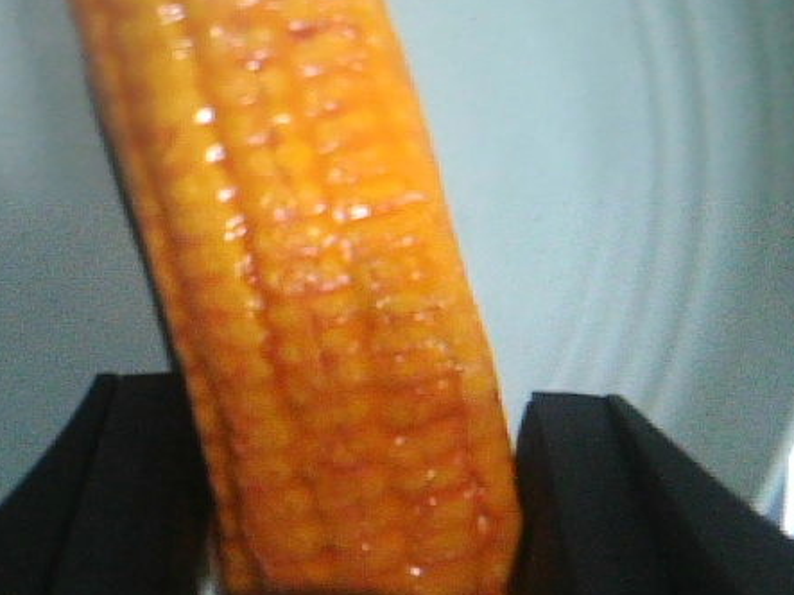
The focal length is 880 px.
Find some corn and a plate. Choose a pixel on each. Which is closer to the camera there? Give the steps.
Corn: pixel (260, 110), depth: about 8.9 cm
Plate: pixel (622, 29), depth: about 15.3 cm
Depths: 8.9 < 15.3
Answer: corn
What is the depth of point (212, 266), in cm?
8.9
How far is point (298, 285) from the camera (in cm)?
8.9
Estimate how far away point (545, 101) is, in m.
0.152
